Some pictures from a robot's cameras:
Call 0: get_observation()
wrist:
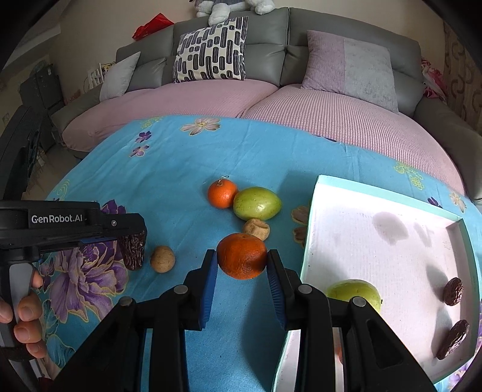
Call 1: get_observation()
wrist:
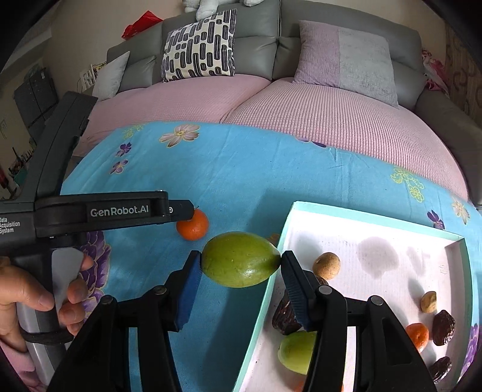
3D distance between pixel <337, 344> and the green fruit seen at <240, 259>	7 centimeters
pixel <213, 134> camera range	32 centimeters
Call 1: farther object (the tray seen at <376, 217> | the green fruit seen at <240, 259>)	The tray
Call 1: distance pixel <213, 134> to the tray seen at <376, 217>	29 centimeters
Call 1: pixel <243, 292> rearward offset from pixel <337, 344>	12 centimeters
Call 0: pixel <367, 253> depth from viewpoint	16 centimeters
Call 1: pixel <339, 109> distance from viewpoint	37 centimeters
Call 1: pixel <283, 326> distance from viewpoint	12 centimeters
